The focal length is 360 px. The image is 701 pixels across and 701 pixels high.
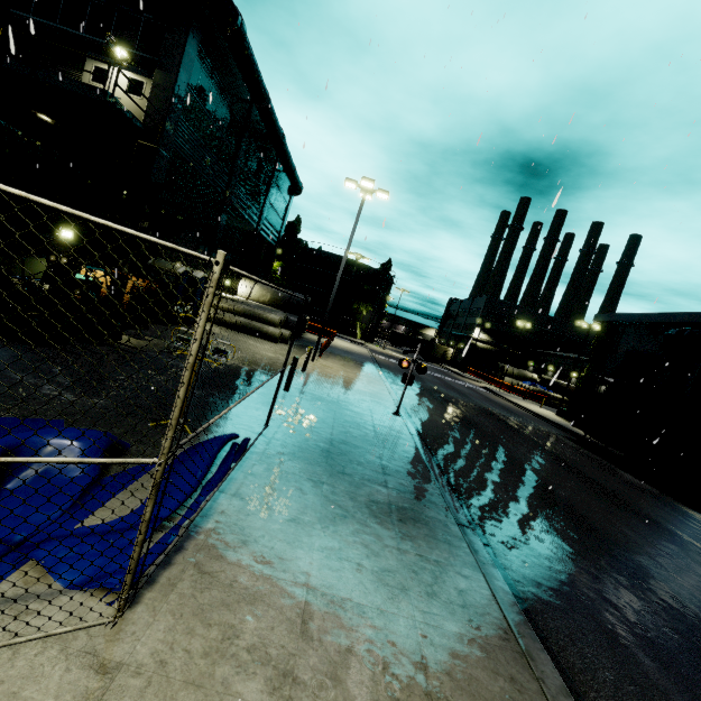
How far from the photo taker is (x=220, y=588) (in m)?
3.53

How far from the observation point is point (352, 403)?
13215mm

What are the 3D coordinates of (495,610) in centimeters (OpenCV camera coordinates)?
(182, 328, 450)

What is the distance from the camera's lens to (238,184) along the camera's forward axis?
2515cm

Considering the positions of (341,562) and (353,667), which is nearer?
(353,667)

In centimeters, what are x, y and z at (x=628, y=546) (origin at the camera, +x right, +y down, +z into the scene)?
(679, 481, 877)

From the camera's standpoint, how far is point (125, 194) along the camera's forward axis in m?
14.7

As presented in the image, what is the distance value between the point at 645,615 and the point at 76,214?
9.26m

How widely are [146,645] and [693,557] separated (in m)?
12.9

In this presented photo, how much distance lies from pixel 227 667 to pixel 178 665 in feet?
1.20

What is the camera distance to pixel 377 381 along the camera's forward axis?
20.3 m

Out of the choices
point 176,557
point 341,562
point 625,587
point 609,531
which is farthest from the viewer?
point 609,531

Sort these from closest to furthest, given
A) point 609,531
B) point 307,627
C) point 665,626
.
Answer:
point 307,627 < point 665,626 < point 609,531

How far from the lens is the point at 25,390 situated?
6511 mm

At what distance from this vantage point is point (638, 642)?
5245 millimetres

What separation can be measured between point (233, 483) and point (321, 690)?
10.0 feet

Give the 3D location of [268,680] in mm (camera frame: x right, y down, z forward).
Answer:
(-650, 2625, 2832)

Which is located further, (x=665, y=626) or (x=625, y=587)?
(x=625, y=587)

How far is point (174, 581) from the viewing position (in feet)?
11.3

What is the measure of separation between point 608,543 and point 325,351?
2069 cm

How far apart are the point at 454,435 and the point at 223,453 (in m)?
10.6

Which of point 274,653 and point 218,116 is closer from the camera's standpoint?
point 274,653

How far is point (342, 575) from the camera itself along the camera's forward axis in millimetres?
4244
